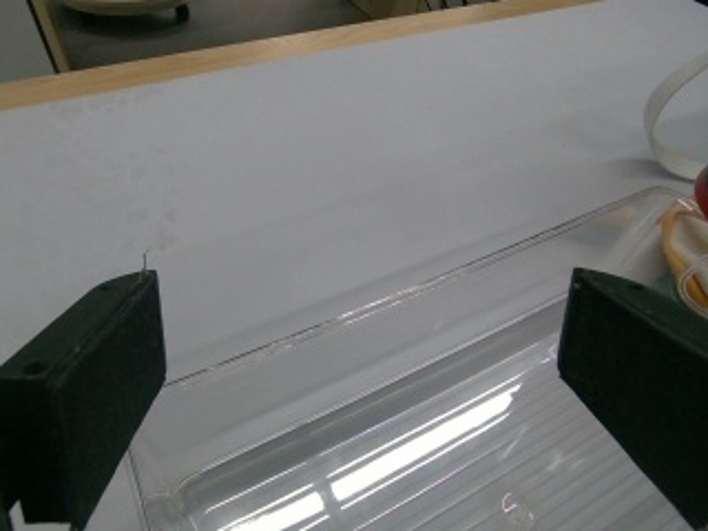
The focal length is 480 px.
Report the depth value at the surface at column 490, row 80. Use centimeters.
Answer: About 44.6 cm.
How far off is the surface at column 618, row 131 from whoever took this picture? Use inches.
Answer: About 16.2 in.
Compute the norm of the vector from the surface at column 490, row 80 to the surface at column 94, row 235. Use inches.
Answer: About 14.1 in.
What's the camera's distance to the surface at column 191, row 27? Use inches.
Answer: About 66.1 in.
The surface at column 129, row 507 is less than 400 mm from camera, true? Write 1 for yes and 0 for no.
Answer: 1
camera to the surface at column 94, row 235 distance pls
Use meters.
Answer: About 0.278 m.
